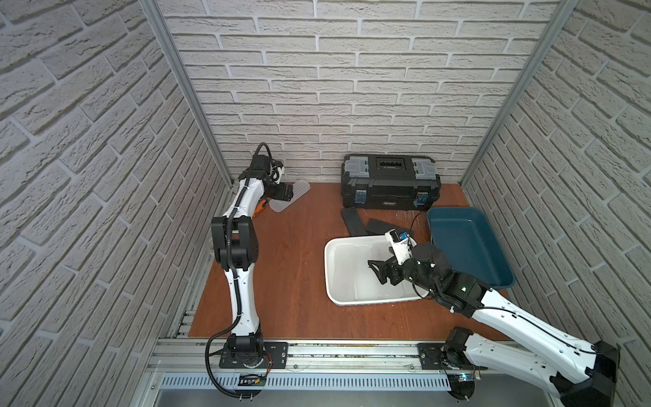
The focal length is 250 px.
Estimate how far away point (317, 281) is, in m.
0.914
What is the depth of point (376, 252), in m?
0.950
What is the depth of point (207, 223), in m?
1.080
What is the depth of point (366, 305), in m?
0.855
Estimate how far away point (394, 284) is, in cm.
66.2
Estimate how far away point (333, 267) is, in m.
0.920
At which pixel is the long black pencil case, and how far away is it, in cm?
(355, 227), 104.3 cm
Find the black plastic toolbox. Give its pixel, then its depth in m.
(375, 181), 0.994 m
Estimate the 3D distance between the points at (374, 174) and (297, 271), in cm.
49.6
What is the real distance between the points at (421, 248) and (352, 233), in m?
0.475
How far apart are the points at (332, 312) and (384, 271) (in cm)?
30.1
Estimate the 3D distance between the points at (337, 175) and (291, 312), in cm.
67.4
